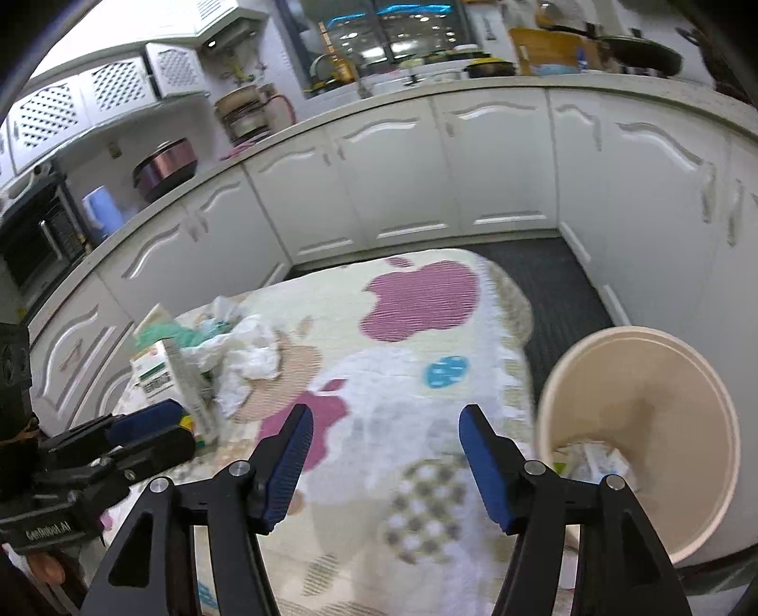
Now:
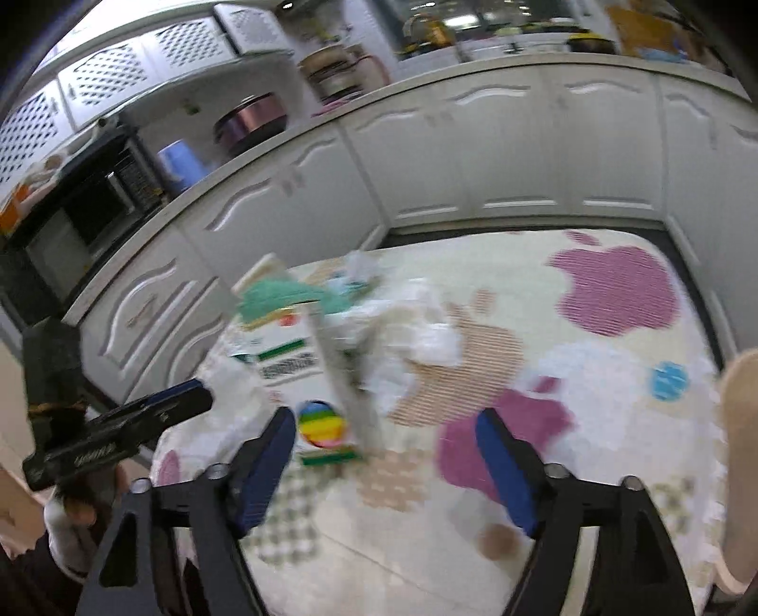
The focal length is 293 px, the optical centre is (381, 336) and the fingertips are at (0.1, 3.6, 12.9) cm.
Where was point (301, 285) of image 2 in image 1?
[179, 327]
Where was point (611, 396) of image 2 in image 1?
[386, 389]
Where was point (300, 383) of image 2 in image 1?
[164, 393]
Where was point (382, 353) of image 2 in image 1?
[226, 373]
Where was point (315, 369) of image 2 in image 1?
[171, 383]
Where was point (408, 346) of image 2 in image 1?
[240, 366]
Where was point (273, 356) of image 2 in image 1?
[149, 377]
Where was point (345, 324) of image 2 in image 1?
[197, 353]
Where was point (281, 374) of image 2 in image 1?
[154, 389]
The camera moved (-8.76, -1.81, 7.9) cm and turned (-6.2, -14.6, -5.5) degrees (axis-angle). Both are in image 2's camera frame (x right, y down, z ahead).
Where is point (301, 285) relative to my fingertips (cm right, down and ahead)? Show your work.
Match in image 1: (179, 327)
Lens distortion: too large to triangulate
Estimated depth ≈ 25.5 cm
Right of the camera ≈ -7.2 cm
Down from the camera ≈ -4.5 cm
Offset = (right, down, depth) − fingertips = (-7.2, -4.5, 25.5) − (0.1, 3.6, 12.9) = (-7.3, -8.1, 12.6) cm
Would the fingertips close on that exact spot? no
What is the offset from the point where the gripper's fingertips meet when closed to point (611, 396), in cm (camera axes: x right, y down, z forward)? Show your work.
Match in image 1: (386, 389)
Lens distortion: too large to triangulate
Estimated depth ≈ 13.9 cm
Right of the camera ≈ 14.5 cm
Down from the camera ≈ 3.8 cm
Offset = (right, down, depth) − fingertips = (14.5, 3.8, 13.9) − (0.1, 3.6, 12.9) = (14.4, 0.2, 1.0) cm
Would the fingertips close on that exact spot? no
